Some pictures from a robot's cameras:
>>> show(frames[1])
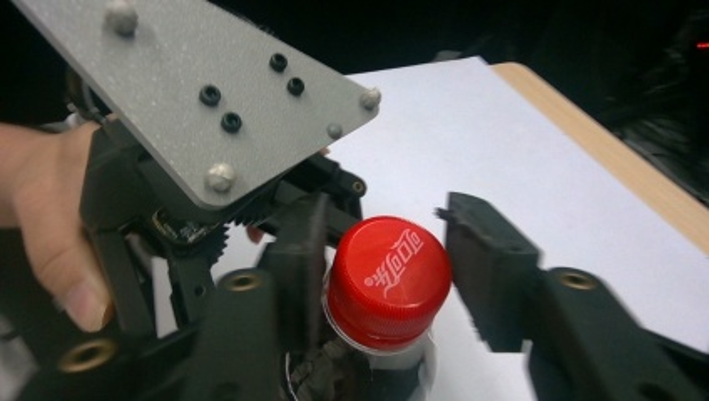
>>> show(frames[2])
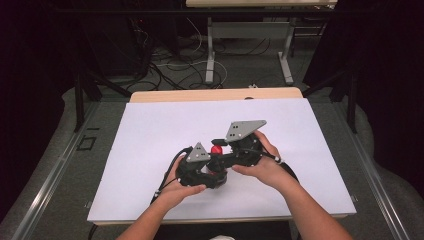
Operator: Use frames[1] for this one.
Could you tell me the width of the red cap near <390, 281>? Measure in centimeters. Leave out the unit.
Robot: 2.6
